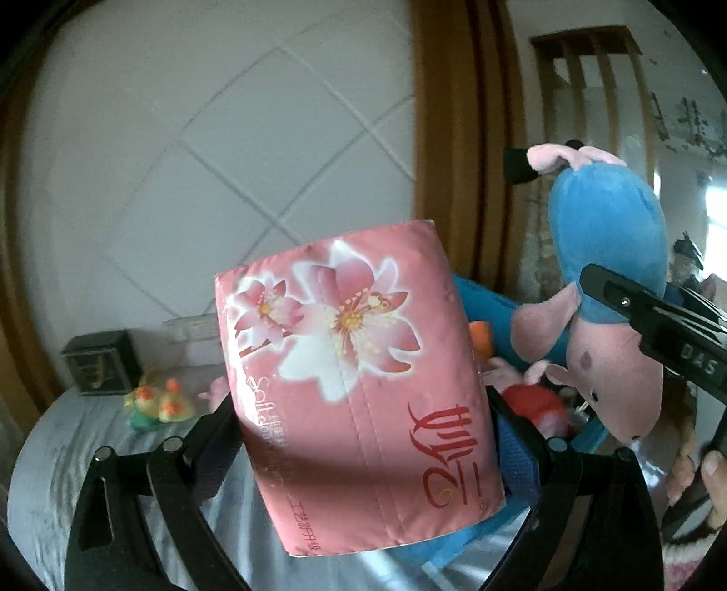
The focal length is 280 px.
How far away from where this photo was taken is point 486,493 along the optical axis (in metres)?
0.077

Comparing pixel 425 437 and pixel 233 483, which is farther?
pixel 233 483

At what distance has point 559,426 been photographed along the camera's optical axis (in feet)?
0.822

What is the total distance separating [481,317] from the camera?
0.626m

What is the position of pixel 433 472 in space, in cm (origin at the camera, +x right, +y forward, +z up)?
(2.3, 8.0, -5.5)

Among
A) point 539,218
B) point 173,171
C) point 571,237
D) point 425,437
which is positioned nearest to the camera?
point 425,437

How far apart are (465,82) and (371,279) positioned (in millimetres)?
995

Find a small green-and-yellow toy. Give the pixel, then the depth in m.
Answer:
(157, 405), 0.519 m

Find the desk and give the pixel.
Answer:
[82,455]

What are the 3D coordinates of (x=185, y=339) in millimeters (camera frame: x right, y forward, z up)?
(-570, 760, -103)

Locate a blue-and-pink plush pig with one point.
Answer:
(608,220)

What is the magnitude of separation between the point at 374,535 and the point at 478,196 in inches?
38.15

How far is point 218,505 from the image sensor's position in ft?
1.241

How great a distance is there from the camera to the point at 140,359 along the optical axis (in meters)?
0.710

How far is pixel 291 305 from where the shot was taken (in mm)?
94

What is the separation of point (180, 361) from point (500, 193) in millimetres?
1253

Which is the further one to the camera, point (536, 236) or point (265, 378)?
point (536, 236)

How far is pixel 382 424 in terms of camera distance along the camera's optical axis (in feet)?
0.275

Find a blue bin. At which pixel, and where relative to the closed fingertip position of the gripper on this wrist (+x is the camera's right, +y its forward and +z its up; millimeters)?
(491,305), offset (293, 464, 40)

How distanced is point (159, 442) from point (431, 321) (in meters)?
0.726

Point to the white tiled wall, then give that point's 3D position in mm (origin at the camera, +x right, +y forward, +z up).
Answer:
(205, 159), at (-446, 613, 416)

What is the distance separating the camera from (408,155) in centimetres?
83.5

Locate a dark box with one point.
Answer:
[98, 368]
